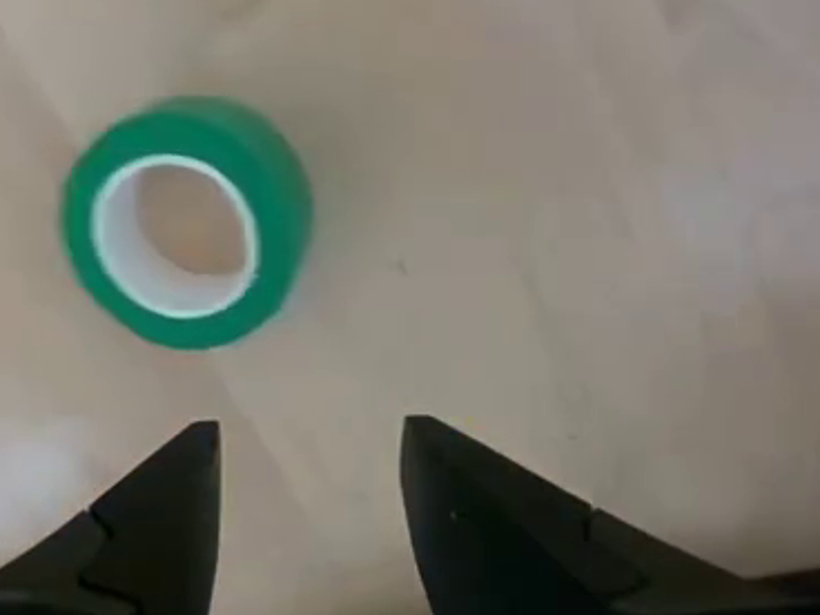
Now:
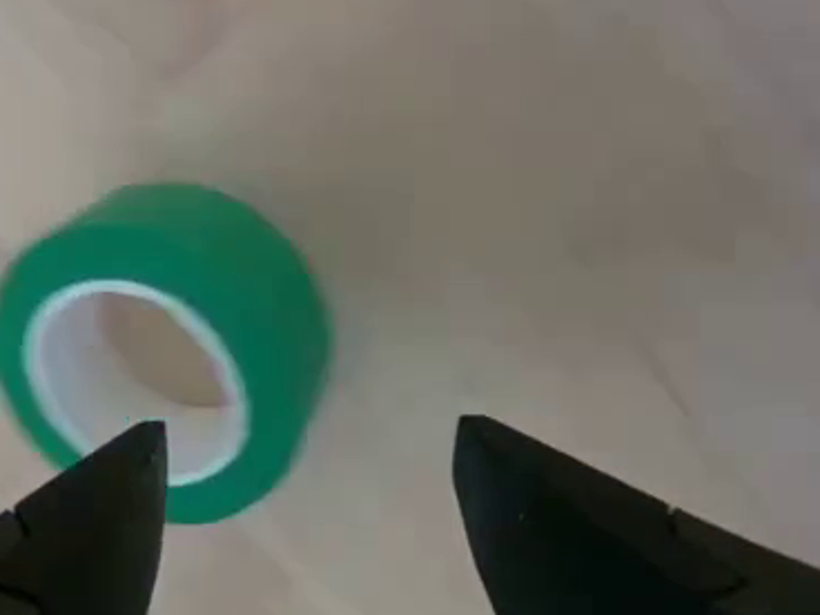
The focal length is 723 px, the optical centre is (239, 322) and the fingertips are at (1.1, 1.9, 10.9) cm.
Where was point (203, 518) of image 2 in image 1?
[209, 342]
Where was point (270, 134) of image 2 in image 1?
[294, 69]
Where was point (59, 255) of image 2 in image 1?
[138, 128]
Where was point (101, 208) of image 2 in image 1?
[170, 104]
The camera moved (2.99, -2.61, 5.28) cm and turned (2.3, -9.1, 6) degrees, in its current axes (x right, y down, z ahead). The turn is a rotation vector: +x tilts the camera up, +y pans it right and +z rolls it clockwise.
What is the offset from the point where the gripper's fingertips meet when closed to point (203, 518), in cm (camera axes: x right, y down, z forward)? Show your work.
Same point in image 1: (209, 342)
Lens distortion: small
Without the rotation = (209, 342) rotated by (-2.3, 9.1, -6) degrees = (328, 368)
Shift in y = 368 - 518 = -150 px
Pixels from centre = 368 - 322 = 46 px
Depth = (focal length * move down - pixels from centre * move ahead) / shift = (723 * (-2.61) - 46 * 5.28) / (-150) = (-1887.03 - 242.88) / (-150) = -2129.91 / (-150) = 14.2 cm
Right of the camera = (x - centre x) * depth / focal length = (203 - 239) * 14.2 / 723 = -0.7 cm
Down from the camera = (y - centre y) * depth / focal length = (518 - 322) * 14.2 / 723 = 3.8 cm
Offset = (right, down, depth) - fingertips = (-0.7, 3.8, 14.2) - (1.1, 1.9, 10.9) = (-1.8, 1.9, 3.3) cm
Between the fingers? no
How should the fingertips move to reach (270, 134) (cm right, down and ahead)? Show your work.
Same point in image 1: (294, 69)
Lens distortion: small
Without the rotation = (294, 69) rotated by (-2.3, 9.1, -6) degrees = (384, 86)
Shift in x = 384 - 270 = 114 px
Pixels from centre = 384 - 239 = 145 px
Depth = (focal length * move right - pixels from centre * move ahead) / shift = (723 * 2.99 - 145 * 5.28) / 114 = (2161.77 - 765.6) / 114 = 1396.17 / 114 = 12.2 cm
Right of the camera = (x - centre x) * depth / focal length = (270 - 239) * 12.2 / 723 = 0.5 cm
Down from the camera = (y - centre y) * depth / focal length = (134 - 322) * 12.2 / 723 = -3.2 cm
Offset = (right, down, depth) - fingertips = (0.5, -3.2, 12.2) - (1.1, 1.9, 10.9) = (-0.6, -5.1, 1.3) cm
Between the fingers? no
